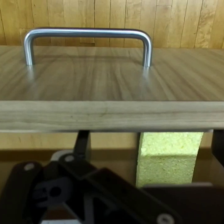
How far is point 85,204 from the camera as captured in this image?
97 millimetres

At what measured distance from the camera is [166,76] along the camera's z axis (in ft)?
0.58

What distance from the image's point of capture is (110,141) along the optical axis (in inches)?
10.86

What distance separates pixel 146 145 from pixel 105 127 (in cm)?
12.7

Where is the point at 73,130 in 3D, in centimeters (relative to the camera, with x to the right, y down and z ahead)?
(-2.4, 1.2, 14.3)

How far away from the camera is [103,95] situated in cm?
14.1

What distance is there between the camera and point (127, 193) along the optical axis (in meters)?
0.08

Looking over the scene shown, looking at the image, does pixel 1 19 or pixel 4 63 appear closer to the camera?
pixel 4 63

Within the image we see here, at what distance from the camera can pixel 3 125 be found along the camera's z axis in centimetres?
13.6

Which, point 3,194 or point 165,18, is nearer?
point 3,194

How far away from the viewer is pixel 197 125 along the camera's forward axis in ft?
0.47

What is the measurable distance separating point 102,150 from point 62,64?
0.413ft

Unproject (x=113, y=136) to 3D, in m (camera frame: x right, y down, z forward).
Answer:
(0.002, 0.029, 0.272)

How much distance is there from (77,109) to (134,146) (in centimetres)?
16.0

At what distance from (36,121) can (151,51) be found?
11.5cm

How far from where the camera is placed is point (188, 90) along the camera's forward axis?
153mm

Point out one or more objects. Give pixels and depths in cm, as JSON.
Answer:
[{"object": "drawer handle", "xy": [87, 32], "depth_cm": 18.3}, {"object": "yellow-green sponge", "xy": [168, 158], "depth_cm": 26.9}]

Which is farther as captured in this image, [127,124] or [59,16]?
[59,16]
